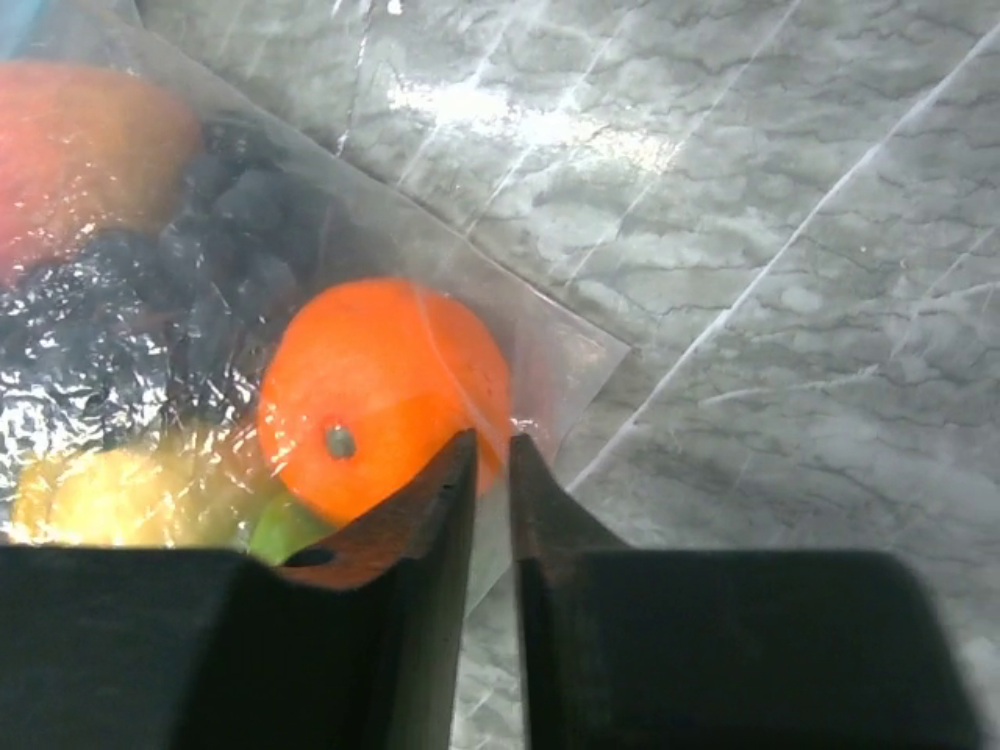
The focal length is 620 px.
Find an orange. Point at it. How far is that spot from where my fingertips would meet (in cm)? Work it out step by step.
Where the fingertips would meet: pixel (489, 448), depth ≈ 14.9 cm
Orange: pixel (383, 399), depth ≈ 14.7 cm
Forward = object depth - fingertip depth = 14.7 - 14.9 = -0.2 cm
Right of the fingertips ≈ -2.5 cm
Down from the fingertips ≈ -1.2 cm
Straight-line distance = sqrt(forward^2 + right^2 + down^2) = sqrt((-0.2)^2 + (-2.5)^2 + (-1.2)^2) = 2.8 cm
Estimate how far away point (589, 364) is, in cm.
18.9
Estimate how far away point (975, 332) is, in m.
0.153
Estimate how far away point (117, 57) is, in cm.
23.0
